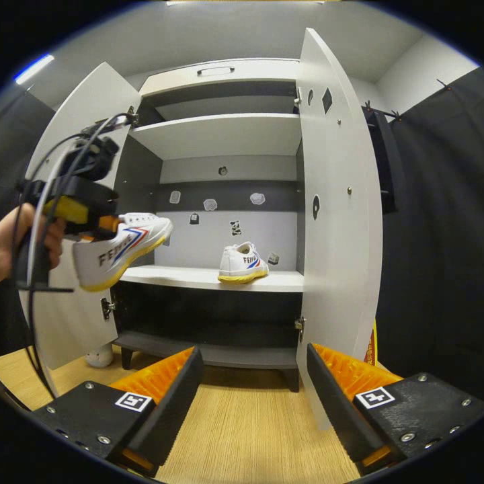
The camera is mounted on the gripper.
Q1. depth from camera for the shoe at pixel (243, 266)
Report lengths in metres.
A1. 0.402 m

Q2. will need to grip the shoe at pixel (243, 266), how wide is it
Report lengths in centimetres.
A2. 8.5 cm

